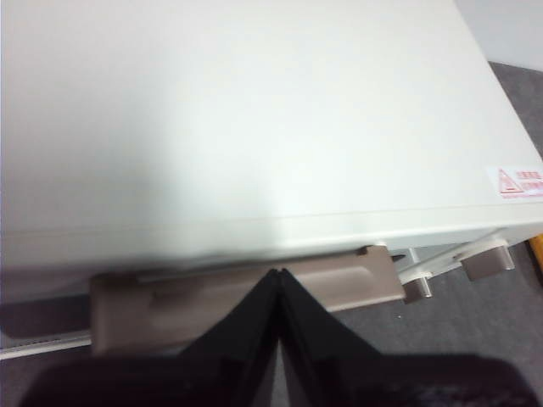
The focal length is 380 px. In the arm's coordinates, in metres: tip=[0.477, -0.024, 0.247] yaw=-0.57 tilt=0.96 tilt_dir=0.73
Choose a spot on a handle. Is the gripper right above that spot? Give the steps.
Handle: at (197, 304)
Going straight down, the gripper lands at: (256, 317)
Gap right in the image ≈ -0.021 m
Gap up in the image ≈ 0.005 m
Image right, in the arm's axes = (cos(yaw), sin(yaw)) = (cos(-0.57), sin(-0.57)) = (0.842, -0.540)
Image up, in the arm's axes = (-sin(yaw), cos(yaw)) = (0.540, 0.842)
Move = gap right · image right + gap up · image up = -0.021 · (0.842, -0.540) + 0.005 · (0.540, 0.842) = (-0.015, 0.016) m
Goal = tip + move = (0.477, -0.024) + (-0.015, 0.016) = (0.462, -0.008) m
Distance to move = √((-0.015)² + 0.016²) = 0.022 m
Lined up (within 0.02 m)? 0.022 ≥ 0.02, so no
